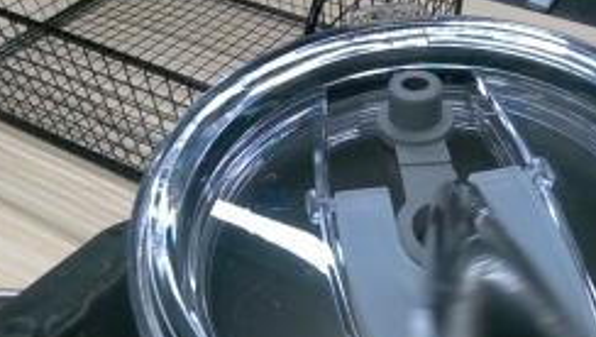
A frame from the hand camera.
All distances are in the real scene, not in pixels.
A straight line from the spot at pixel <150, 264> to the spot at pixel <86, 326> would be 12 mm long.
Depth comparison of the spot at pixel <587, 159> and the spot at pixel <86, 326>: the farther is the spot at pixel <587, 159>.
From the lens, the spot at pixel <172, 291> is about 74 mm away.
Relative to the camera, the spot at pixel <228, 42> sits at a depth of 454 mm.
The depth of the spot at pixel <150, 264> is 76 mm.
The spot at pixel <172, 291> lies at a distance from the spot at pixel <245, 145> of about 33 mm.
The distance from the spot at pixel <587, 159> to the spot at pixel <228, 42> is 393 mm.
